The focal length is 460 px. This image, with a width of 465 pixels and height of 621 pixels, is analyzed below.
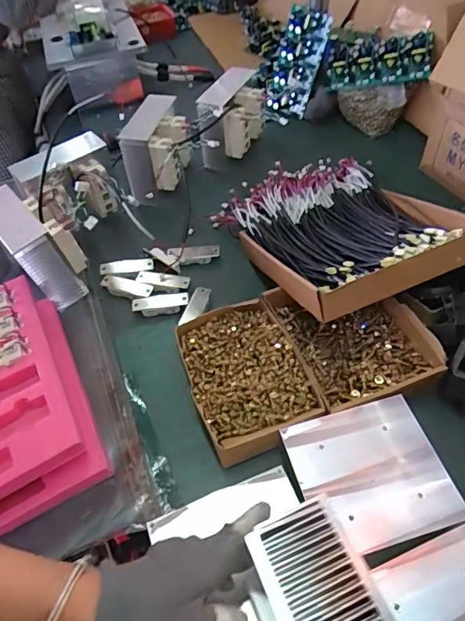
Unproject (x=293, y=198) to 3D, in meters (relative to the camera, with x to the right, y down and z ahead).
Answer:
(0.109, -0.198, 0.810)

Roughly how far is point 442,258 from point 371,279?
0.11 meters

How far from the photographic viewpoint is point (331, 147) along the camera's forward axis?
1022mm

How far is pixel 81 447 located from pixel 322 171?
62.9 cm

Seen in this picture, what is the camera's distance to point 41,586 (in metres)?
0.30

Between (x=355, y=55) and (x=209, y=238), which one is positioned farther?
(x=355, y=55)

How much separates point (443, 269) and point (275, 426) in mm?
309

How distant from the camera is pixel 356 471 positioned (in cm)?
52.2

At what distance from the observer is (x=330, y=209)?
2.550ft

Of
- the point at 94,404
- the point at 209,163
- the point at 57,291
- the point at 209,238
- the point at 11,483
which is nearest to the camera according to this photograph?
the point at 11,483

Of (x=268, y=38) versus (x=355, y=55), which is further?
(x=268, y=38)

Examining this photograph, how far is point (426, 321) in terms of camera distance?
65.2cm

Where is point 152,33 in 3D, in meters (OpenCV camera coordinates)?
(-0.233, -0.802, 1.307)

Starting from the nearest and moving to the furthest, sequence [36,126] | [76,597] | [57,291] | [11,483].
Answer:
[76,597] < [11,483] < [57,291] < [36,126]

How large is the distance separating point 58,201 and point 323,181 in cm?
47.6

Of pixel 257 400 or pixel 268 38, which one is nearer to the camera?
pixel 257 400

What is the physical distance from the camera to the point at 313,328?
688 mm

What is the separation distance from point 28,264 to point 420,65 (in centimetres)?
85.1

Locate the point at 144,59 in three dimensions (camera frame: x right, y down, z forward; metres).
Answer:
(-0.213, -0.604, 1.091)

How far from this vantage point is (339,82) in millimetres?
992

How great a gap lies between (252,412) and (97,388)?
239mm

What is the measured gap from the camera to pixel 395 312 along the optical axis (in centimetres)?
67.6

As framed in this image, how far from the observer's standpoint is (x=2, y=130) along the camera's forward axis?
48.08 inches
